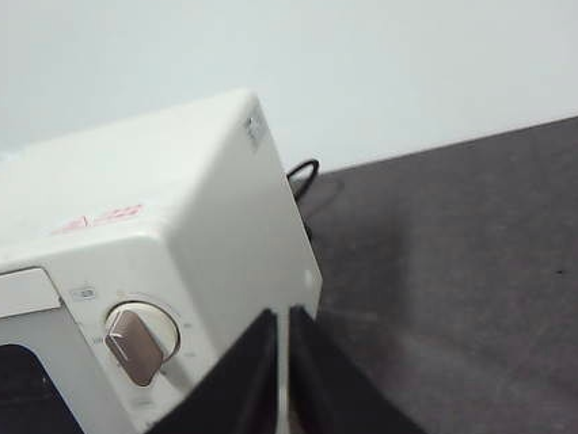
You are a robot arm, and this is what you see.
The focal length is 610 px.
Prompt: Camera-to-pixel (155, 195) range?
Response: 301 mm

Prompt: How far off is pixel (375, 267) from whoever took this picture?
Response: 566 mm

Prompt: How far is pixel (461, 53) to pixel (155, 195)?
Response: 493 mm

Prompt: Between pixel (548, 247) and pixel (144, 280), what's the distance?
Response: 366 mm

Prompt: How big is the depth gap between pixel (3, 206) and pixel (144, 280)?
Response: 84 mm

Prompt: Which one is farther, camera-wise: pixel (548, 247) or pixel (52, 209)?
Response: Pixel (548, 247)

